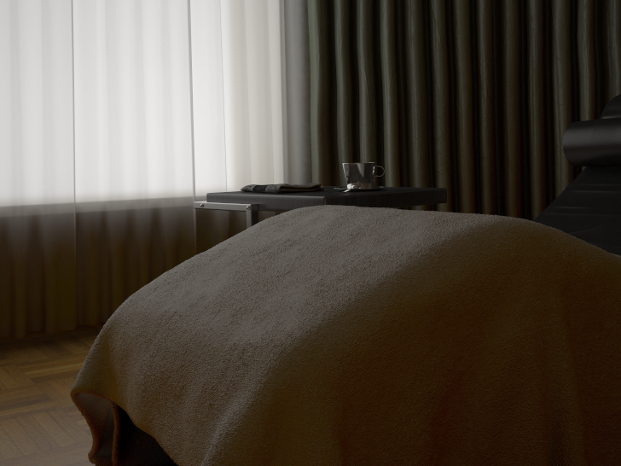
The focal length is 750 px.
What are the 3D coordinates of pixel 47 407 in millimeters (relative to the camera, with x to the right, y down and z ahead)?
(-668, 440, 1951)

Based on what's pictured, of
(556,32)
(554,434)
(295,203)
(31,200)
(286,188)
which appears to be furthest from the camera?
(556,32)

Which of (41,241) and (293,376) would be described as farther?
(41,241)

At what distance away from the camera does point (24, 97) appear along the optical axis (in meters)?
2.52

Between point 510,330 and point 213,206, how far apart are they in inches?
47.2

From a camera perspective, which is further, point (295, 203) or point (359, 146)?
point (359, 146)

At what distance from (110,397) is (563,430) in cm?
78

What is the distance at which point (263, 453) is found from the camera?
0.97 meters

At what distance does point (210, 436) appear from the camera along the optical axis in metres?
1.04

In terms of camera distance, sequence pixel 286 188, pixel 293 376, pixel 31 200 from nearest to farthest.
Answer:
pixel 293 376, pixel 286 188, pixel 31 200

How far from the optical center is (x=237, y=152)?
3.00m

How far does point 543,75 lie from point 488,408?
2112 mm

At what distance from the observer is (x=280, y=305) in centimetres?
112

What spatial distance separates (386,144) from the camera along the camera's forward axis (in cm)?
300

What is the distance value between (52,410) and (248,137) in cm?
140

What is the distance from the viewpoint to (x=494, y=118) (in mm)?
3045

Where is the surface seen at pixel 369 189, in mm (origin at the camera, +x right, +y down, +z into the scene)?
(166, -121, 2109)

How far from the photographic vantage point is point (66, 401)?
2.00 meters

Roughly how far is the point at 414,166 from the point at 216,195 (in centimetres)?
105

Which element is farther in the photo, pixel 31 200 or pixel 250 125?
pixel 250 125

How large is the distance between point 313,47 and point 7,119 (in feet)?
4.06

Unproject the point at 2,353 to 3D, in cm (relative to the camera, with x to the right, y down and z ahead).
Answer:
(-101, 39, 250)

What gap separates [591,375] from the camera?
1.31 metres
